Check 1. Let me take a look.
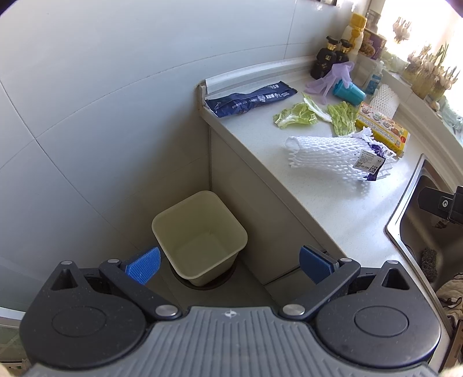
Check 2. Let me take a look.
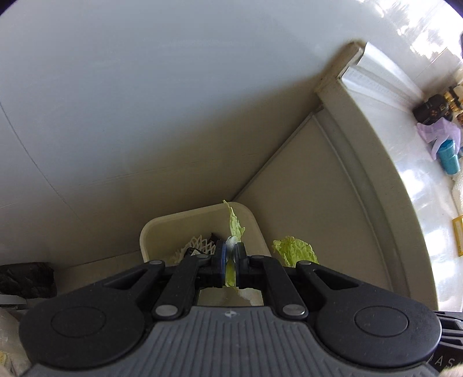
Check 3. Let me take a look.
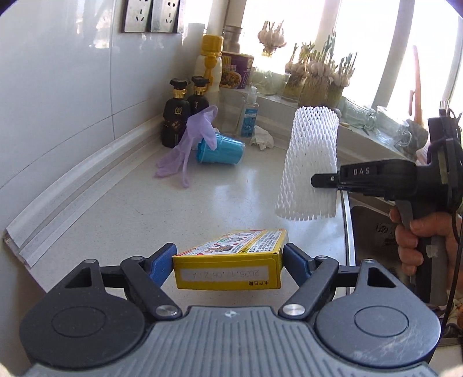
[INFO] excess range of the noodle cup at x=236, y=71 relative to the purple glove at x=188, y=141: 4.1 inches
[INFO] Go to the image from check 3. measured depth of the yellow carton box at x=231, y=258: 4.6 inches
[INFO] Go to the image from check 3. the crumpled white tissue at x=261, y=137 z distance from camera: 17.7 inches
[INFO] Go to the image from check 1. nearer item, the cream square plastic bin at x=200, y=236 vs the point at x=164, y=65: The point at x=164, y=65
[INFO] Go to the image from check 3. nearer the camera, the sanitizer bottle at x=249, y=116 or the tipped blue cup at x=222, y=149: The tipped blue cup
